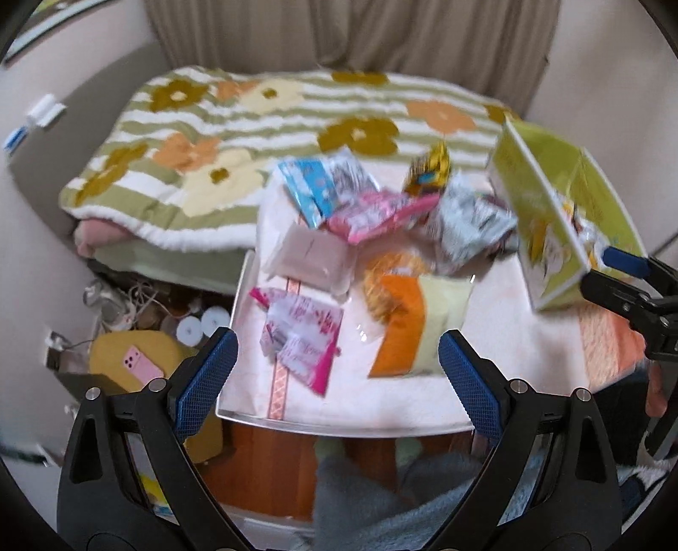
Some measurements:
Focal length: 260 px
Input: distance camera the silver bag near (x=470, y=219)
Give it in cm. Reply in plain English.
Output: About 25.8 centimetres from the camera.
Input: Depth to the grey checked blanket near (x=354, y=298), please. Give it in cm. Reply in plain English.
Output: I can't answer that: there isn't a grey checked blanket in the photo.
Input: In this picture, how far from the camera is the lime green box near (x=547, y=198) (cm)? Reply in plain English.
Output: Estimated at 25.0 centimetres.
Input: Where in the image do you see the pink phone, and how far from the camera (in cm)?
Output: (x=141, y=366), 52.8 centimetres
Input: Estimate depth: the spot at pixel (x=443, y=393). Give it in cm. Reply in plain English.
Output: Close to 25.8 centimetres.
